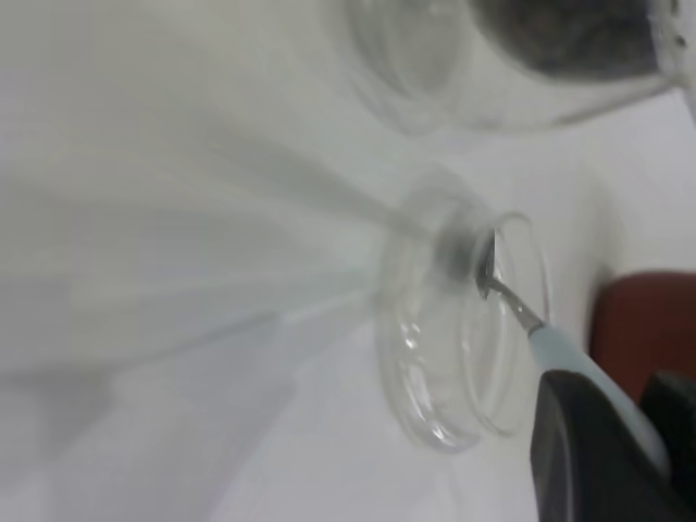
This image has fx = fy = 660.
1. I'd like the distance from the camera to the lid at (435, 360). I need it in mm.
221
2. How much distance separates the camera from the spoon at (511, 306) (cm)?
27.6
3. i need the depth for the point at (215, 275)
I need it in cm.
14.1
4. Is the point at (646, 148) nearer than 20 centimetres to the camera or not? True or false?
False
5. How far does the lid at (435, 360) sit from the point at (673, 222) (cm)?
45.1
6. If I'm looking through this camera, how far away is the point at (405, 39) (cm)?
20.2
